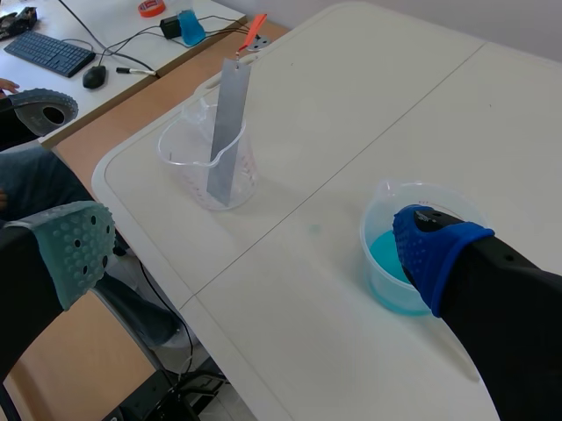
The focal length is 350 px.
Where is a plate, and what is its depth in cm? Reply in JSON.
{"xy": [226, 132], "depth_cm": 36.6}
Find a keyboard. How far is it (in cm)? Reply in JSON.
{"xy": [48, 53], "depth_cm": 111.3}
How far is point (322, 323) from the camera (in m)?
0.314
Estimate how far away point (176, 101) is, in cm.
89.7
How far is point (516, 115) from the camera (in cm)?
41.1
